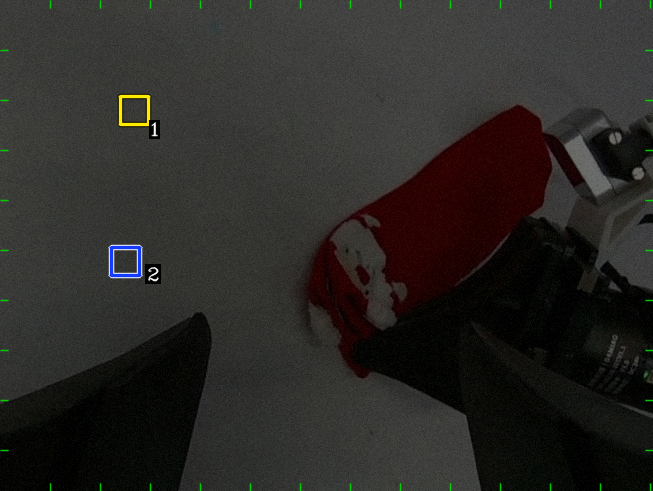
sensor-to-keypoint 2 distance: 22.9 centimetres
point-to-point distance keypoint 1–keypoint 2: 6.7 centimetres
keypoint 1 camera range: 23.3 centimetres
